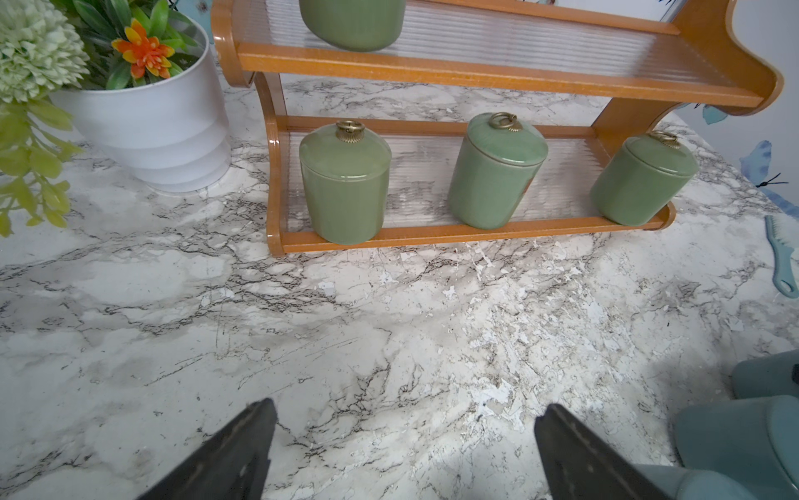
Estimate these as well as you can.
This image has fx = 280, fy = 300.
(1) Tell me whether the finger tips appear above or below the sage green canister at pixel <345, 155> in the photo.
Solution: Below
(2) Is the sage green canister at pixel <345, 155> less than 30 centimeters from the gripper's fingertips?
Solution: Yep
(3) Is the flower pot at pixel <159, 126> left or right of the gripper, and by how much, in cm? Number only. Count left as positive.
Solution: +19.8
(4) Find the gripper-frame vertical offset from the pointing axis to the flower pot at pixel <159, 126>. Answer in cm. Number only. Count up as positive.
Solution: +7.3
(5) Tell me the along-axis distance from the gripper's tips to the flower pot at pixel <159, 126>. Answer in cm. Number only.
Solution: 18.5
